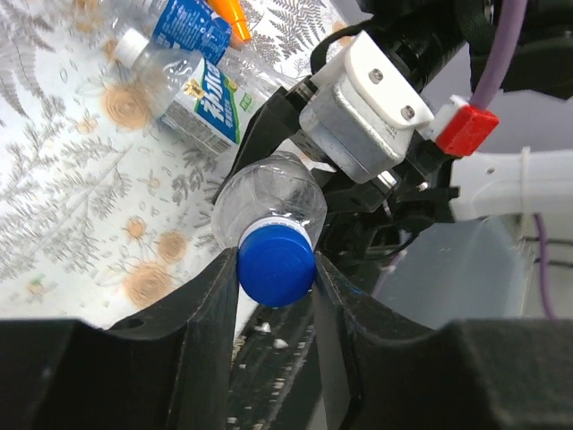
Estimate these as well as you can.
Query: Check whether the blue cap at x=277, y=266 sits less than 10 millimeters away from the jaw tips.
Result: no
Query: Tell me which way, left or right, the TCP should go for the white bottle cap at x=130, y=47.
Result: left
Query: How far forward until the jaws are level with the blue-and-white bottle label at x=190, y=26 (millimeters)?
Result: 261 millimeters
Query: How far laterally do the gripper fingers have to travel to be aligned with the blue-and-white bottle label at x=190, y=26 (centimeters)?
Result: left 8 centimeters
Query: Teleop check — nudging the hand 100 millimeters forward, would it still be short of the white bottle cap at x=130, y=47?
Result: yes
